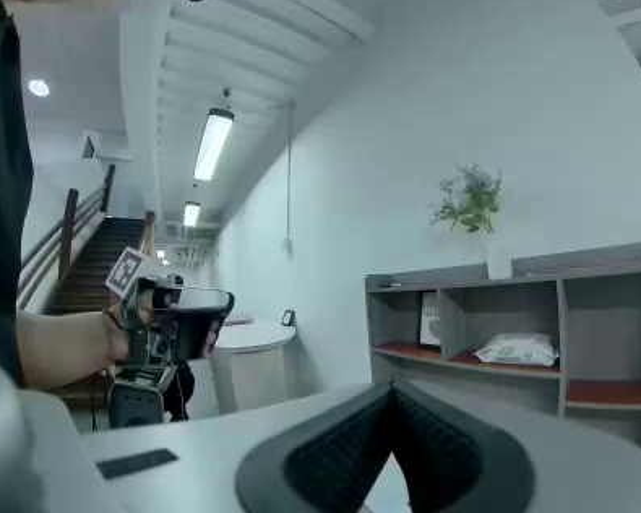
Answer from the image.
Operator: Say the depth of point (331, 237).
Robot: 1.207 metres or so.
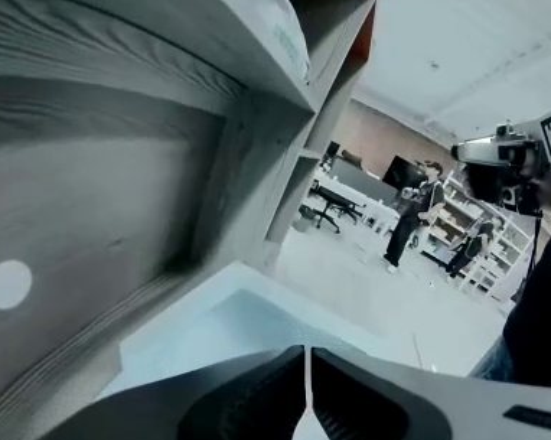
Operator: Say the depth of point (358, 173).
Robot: 2.249 metres or so.
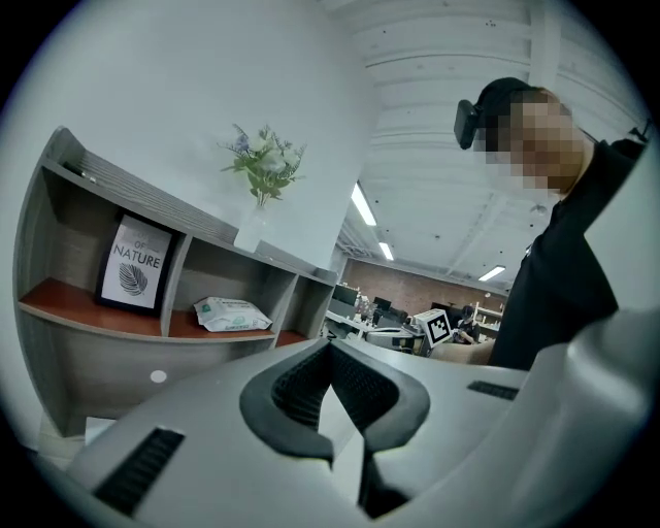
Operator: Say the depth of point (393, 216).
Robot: 2.478 metres or so.
